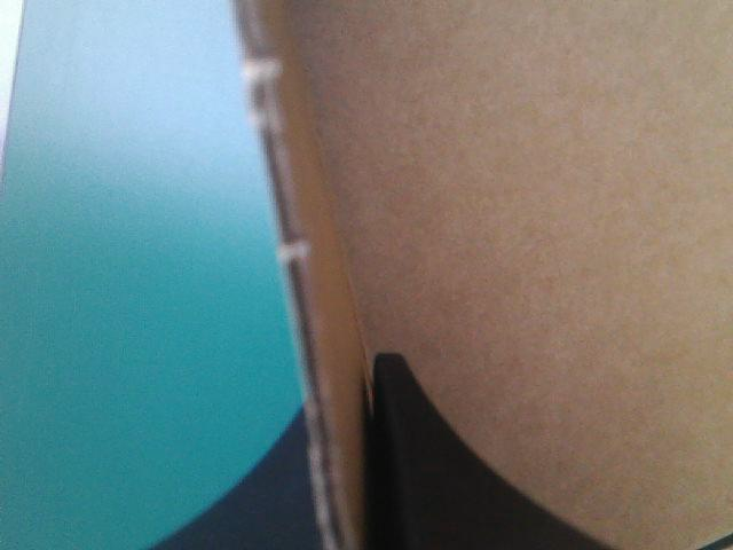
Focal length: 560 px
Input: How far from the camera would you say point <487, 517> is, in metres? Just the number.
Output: 0.063
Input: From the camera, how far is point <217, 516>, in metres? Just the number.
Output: 0.065
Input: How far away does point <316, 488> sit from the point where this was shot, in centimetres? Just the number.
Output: 7.2
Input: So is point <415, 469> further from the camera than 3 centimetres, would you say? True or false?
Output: True
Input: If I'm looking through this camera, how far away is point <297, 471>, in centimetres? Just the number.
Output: 7.5
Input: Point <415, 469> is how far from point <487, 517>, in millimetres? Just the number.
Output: 14
